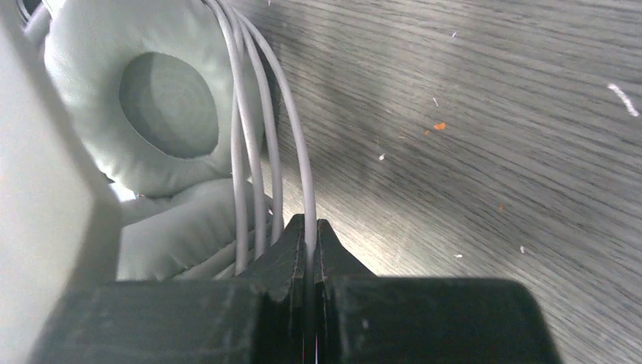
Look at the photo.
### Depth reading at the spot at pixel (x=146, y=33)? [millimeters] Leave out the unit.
134

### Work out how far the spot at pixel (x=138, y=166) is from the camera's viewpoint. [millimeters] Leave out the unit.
149

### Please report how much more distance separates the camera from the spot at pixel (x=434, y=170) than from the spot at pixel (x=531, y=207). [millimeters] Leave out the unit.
21

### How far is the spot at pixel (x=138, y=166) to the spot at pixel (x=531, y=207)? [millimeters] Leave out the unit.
157

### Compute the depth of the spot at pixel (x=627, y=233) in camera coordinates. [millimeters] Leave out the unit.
86

